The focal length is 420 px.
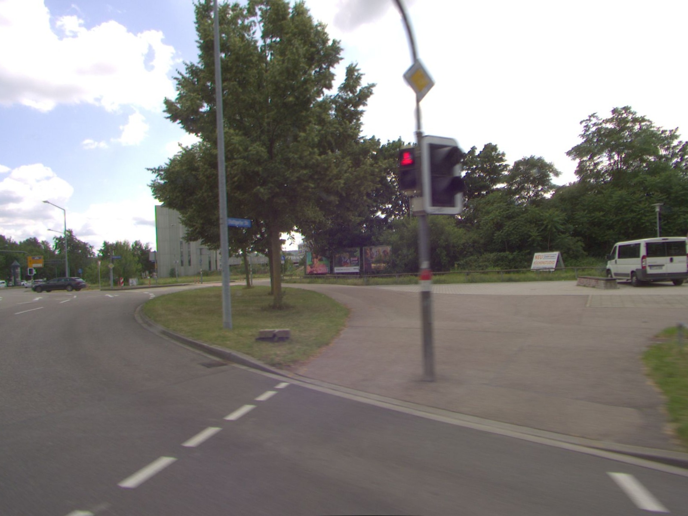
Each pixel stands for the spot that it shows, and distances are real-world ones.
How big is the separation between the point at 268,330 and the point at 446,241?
107 ft

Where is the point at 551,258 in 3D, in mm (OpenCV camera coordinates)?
(16674, 43, 32896)

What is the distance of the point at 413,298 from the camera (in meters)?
18.5

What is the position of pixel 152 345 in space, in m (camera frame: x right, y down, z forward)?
(-4.16, 1.84, 9.42)

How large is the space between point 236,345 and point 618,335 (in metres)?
7.55

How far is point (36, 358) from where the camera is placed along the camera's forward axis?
8.21m

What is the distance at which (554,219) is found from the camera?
122 ft

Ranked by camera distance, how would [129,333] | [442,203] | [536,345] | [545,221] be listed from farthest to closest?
[545,221] → [129,333] → [536,345] → [442,203]

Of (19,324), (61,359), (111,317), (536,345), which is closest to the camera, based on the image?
(536,345)

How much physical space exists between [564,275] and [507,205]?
15.6 metres

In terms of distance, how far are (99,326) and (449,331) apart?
33.6 ft

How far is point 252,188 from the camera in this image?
14.3 metres

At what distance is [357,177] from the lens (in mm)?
14524

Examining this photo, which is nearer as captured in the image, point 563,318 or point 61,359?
point 61,359

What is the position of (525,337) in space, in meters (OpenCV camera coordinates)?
(3.65, 1.54, 8.26)

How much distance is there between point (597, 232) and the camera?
38.9 meters

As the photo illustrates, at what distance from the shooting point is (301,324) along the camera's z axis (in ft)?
39.3

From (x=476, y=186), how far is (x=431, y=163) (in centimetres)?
4657

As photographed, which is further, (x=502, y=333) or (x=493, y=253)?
(x=493, y=253)

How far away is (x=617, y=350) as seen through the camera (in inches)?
263

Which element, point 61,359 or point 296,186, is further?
point 296,186

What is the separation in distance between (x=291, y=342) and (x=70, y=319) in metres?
10.3

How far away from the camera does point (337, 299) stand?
19950 mm
